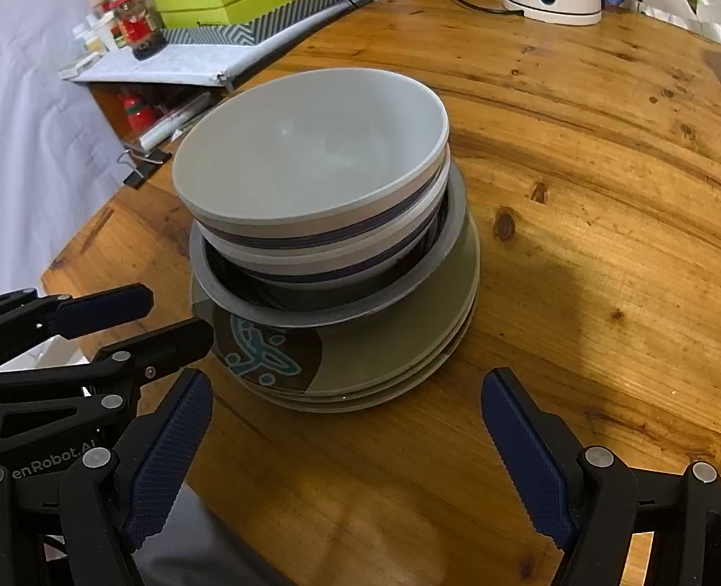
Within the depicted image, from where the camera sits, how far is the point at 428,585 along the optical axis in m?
0.137

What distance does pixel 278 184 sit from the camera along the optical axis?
16.7 centimetres

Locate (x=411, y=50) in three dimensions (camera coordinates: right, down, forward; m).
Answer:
(0.057, -0.258, 0.377)

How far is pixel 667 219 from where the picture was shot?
0.208 metres

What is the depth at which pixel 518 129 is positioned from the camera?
27.7cm

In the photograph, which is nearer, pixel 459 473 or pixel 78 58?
pixel 459 473

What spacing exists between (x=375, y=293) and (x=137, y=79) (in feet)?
2.224

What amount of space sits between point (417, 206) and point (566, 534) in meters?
0.109

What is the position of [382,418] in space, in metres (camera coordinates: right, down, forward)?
(0.010, 0.058, 0.183)

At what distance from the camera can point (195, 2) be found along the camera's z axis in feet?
1.536

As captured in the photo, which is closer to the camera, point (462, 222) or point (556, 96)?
point (462, 222)

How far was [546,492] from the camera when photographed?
7.3cm

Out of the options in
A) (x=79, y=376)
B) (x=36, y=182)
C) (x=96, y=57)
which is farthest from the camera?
(x=36, y=182)

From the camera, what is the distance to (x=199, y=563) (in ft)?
0.808

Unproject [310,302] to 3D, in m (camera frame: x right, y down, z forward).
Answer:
(-0.019, 0.004, 0.152)

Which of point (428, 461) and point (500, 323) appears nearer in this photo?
point (428, 461)

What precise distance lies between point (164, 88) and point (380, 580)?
3.818ft

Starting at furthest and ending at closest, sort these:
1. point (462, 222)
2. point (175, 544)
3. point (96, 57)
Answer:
point (96, 57) → point (175, 544) → point (462, 222)

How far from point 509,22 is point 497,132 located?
254 mm

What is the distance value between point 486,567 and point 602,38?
0.526m

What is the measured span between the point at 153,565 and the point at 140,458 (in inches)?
10.80

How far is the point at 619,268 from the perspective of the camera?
19.9 cm

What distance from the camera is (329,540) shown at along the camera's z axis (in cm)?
15.5
